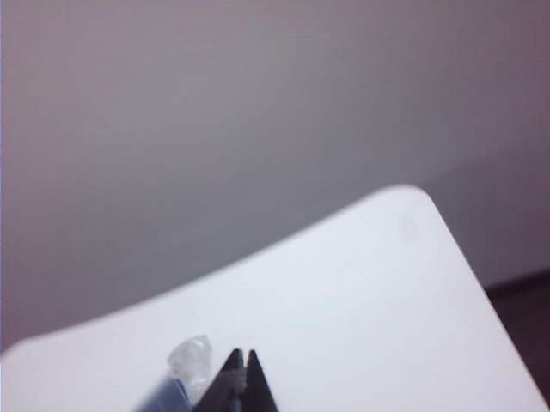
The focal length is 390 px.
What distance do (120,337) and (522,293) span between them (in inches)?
43.26

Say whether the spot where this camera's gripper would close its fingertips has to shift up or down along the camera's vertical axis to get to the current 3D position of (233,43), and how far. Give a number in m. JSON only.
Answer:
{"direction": "up", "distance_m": 0.300}

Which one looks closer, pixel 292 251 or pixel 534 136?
pixel 292 251

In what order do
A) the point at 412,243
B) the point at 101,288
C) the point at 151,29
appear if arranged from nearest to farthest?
1. the point at 412,243
2. the point at 151,29
3. the point at 101,288

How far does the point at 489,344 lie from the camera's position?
0.30 metres

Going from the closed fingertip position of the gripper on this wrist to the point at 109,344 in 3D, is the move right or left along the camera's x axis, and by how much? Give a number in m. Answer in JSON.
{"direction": "left", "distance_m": 0.222}

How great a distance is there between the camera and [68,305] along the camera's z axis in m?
0.97

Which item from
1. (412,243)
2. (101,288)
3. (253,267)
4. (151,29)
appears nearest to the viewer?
(412,243)

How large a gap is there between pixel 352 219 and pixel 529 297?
3.091 ft

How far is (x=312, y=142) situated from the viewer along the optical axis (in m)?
0.75

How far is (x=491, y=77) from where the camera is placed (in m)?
0.70

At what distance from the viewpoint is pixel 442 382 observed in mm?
296

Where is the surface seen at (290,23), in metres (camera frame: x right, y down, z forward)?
(0.016, -0.290, 0.627)

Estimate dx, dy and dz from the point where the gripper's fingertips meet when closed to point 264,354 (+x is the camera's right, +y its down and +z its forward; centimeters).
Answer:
(-0.7, 11.4, 30.0)

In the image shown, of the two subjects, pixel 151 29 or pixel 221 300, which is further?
pixel 151 29

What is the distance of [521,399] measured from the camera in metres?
0.26

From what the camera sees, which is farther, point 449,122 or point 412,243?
point 449,122

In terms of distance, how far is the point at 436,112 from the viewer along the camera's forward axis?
2.395 feet

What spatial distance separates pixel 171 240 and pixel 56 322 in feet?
1.38

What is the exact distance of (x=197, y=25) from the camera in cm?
61.9

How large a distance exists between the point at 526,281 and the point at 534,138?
0.47 m

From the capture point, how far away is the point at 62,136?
0.71 metres

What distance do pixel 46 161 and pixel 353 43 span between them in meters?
0.60

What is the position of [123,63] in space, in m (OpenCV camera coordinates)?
(-0.258, -0.234, 0.647)

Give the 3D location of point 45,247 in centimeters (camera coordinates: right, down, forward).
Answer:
(-51.3, 9.4, 85.9)

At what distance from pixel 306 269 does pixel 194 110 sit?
1.268 ft

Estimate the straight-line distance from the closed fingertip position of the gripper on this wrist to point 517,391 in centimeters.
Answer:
25.9
